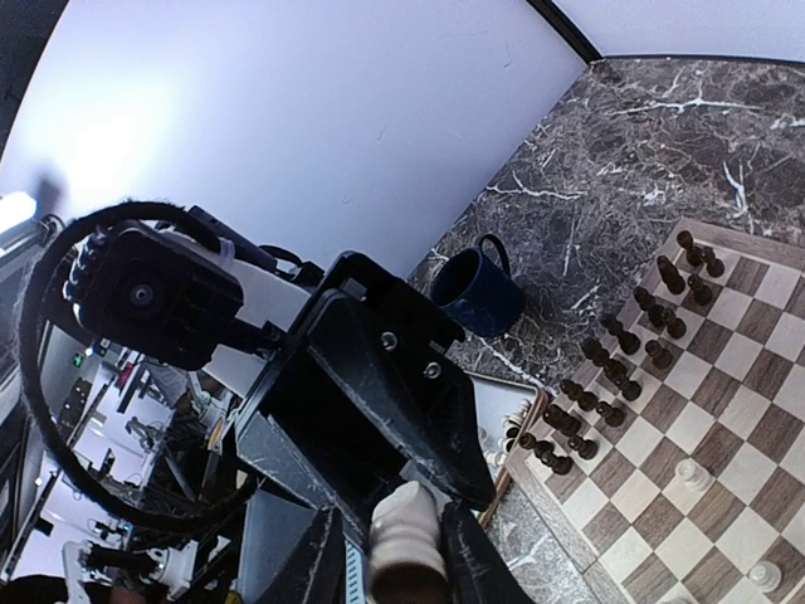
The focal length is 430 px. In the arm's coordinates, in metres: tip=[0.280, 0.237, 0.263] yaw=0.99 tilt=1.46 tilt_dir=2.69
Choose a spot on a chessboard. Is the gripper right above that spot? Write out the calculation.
Chessboard: pixel (725, 408)
Going straight down, the gripper lands at: (392, 521)
Offset right in the picture: about 0.075 m
Offset up in the picture: about 0.095 m
Picture right, in the arm's axes = (cos(yaw), sin(yaw)) = (cos(0.99), sin(0.99)) = (0.549, 0.836)
Picture up, in the arm's axes = (-sin(yaw), cos(yaw)) = (-0.836, 0.549)
Move = offset right * picture right + offset up * picture up = 0.075 * (0.549, 0.836) + 0.095 * (-0.836, 0.549) = (-0.038, 0.115) m
Goal = tip + move = (0.280, 0.237) + (-0.038, 0.115) = (0.242, 0.352) m
Distance to move = sqrt((-0.038)^2 + 0.115^2) = 0.121 m
Lined up (within 0.02 m)? 0.121 >= 0.02, so no
